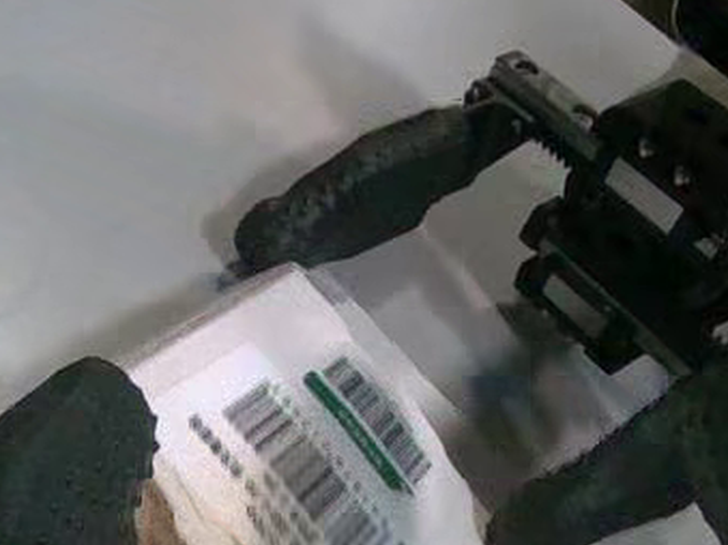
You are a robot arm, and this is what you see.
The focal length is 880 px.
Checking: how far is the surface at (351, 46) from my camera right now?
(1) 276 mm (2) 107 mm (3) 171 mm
1
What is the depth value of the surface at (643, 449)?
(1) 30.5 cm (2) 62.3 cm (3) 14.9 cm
3
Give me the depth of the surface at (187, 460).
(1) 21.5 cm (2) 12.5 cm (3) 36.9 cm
2
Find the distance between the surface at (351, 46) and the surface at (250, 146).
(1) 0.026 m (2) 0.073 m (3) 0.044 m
2
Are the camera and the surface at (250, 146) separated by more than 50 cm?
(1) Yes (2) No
2
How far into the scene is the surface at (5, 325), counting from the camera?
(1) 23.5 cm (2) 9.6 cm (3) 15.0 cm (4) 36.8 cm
3
